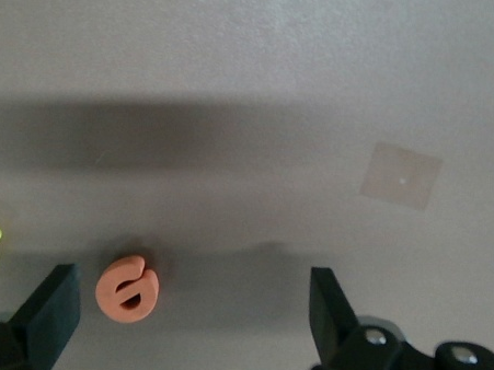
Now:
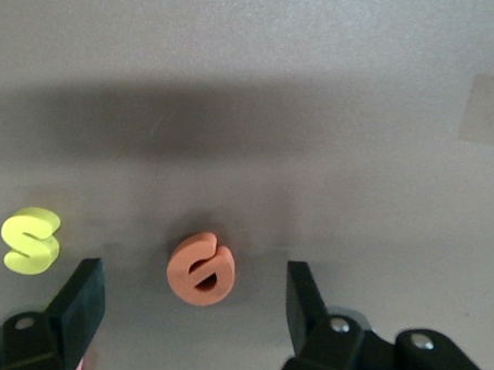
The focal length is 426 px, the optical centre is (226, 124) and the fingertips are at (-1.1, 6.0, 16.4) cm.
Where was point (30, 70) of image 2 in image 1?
out of view
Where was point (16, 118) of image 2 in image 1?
out of view
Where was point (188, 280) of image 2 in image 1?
[114, 298]
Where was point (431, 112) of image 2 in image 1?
[339, 169]
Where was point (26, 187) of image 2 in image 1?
out of view
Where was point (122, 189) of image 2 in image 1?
[62, 209]
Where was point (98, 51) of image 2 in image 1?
[55, 85]
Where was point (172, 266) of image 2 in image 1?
[101, 284]
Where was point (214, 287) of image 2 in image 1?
[137, 306]
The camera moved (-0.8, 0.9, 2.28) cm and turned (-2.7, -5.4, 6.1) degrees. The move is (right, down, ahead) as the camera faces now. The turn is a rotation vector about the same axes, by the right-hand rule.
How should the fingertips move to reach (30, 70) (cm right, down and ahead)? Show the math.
In image 1: out of view, so can't triangulate
Depth ≈ 15.6 cm
Right of the camera = (x − centre x) × depth ÷ focal length = (30 − 226) × 15.6 ÷ 426 = -7.2 cm
Down from the camera = (y − centre y) × depth ÷ focal length = (70 − 124) × 15.6 ÷ 426 = -2.0 cm
Offset = (right, down, depth) − fingertips = (-7.2, -2.0, 15.6) − (-1.1, 6.0, 16.4) = (-6.1, -8.0, -0.8) cm
Between the fingers? no
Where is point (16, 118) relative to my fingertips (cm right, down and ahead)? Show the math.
In image 1: out of view, so can't triangulate
Depth ≈ 16.0 cm
Right of the camera = (x − centre x) × depth ÷ focal length = (16 − 226) × 16.0 ÷ 426 = -7.9 cm
Down from the camera = (y − centre y) × depth ÷ focal length = (118 − 124) × 16.0 ÷ 426 = -0.2 cm
Offset = (right, down, depth) − fingertips = (-7.9, -0.2, 16.0) − (-1.1, 6.0, 16.4) = (-6.8, -6.2, -0.4) cm
Between the fingers? no
